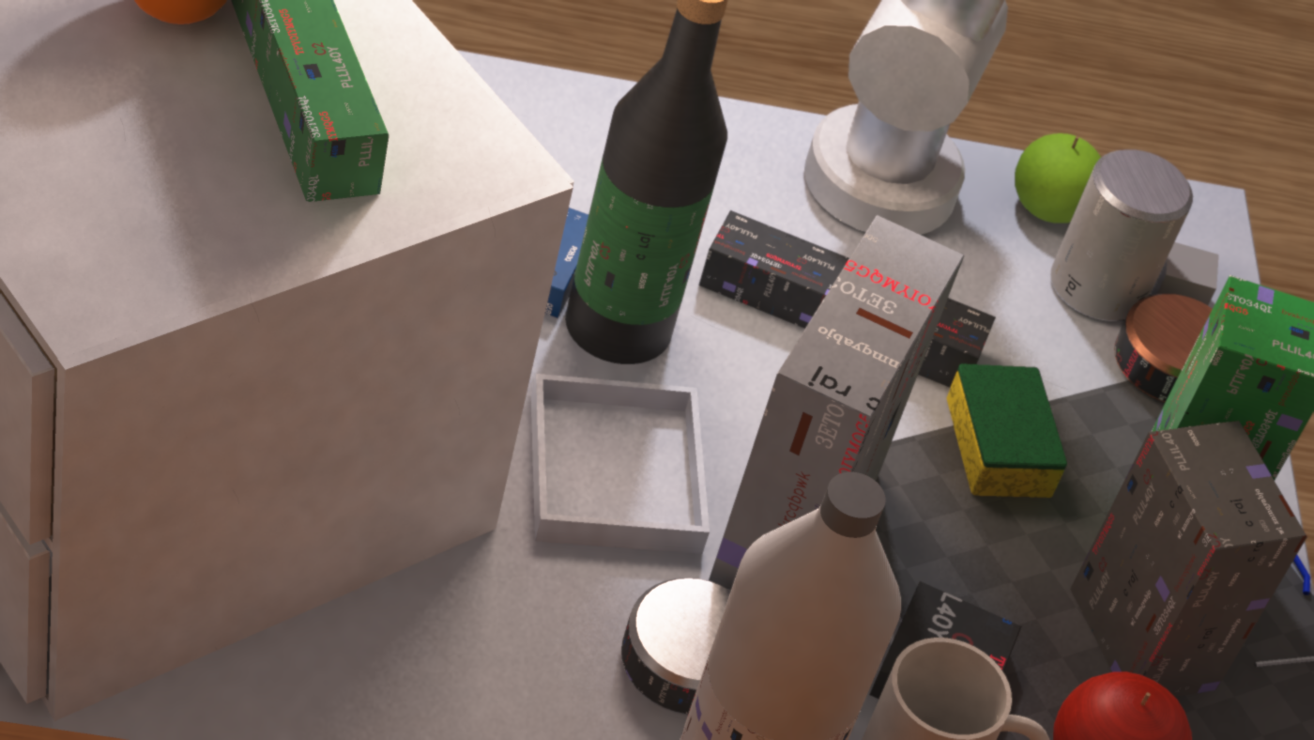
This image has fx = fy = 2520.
How far is pixel x=1202, y=254 from where the picture was taken? (in m) Reply in plain English. By my estimate, pixel x=1202, y=254 is 1.87 meters from the camera.
How far is the box @ x=1187, y=557 from where the picture was taken? (in m) Reply in plain English. By my estimate, the box @ x=1187, y=557 is 1.53 meters from the camera.
How far is the cube @ x=1188, y=273 from where the picture was taken? (in m) Reply in plain English. By my estimate, the cube @ x=1188, y=273 is 1.85 meters from the camera.
